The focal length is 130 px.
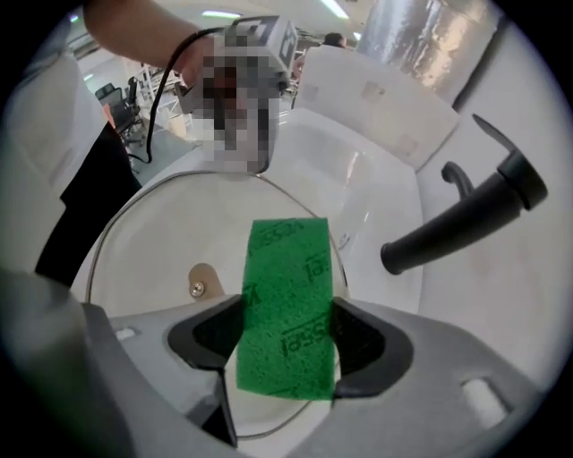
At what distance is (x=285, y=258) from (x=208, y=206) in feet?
0.516

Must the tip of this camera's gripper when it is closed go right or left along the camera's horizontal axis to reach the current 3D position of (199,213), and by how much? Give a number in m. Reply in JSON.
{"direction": "left", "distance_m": 0.126}

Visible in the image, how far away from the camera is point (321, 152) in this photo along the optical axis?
336 millimetres

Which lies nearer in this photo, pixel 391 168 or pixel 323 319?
pixel 323 319

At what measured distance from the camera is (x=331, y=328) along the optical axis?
0.089 metres

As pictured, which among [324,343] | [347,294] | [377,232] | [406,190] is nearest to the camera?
[324,343]

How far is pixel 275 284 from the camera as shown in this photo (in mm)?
108

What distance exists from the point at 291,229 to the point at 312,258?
3.4 centimetres

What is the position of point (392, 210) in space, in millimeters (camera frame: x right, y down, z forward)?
(185, -32, 203)

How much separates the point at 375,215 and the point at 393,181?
0.480ft

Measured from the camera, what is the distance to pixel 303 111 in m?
0.360

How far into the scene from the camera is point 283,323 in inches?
3.73

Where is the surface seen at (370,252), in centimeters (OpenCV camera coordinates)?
(10.7, 3.1, 15.8)

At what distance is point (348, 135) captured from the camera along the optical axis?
12.92 inches

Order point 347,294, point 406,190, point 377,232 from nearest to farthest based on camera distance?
1. point 347,294
2. point 377,232
3. point 406,190

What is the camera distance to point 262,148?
144 millimetres

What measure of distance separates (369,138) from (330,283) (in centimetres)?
47.7

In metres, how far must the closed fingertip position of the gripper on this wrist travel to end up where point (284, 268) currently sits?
0.020

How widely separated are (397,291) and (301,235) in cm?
13.7

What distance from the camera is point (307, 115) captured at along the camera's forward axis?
0.346 meters

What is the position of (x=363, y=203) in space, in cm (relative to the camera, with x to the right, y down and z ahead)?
(14.3, -4.8, 23.6)

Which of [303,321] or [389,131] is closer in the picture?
[303,321]

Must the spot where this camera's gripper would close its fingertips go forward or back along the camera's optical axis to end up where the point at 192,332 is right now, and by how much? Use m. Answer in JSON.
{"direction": "back", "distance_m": 0.059}

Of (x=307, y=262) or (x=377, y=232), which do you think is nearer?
(x=307, y=262)

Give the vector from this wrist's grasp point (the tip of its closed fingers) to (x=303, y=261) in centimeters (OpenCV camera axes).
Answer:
(2.0, -2.5, 0.7)

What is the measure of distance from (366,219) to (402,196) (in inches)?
5.22

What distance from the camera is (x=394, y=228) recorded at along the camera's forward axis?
7.13 inches
